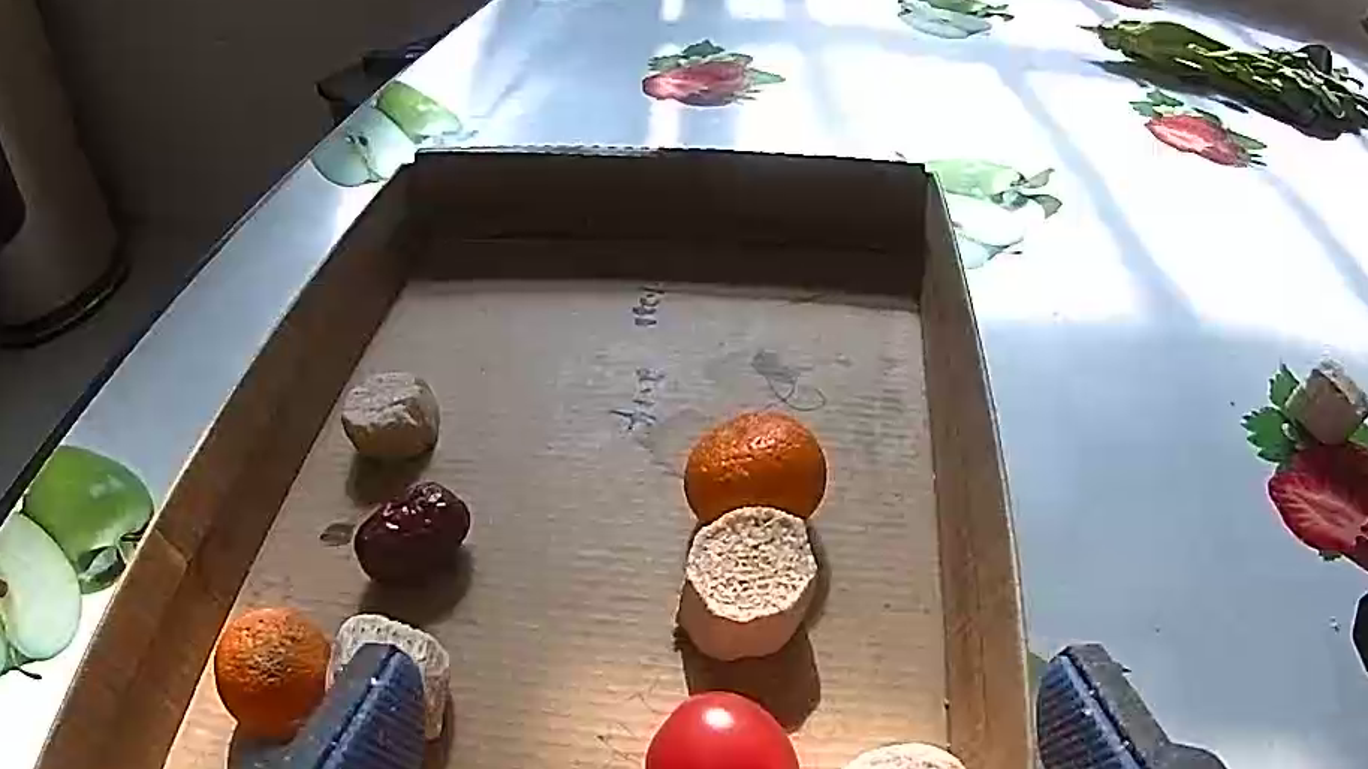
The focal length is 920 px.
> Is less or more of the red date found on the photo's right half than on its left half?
less
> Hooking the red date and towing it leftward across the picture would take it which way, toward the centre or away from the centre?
away from the centre
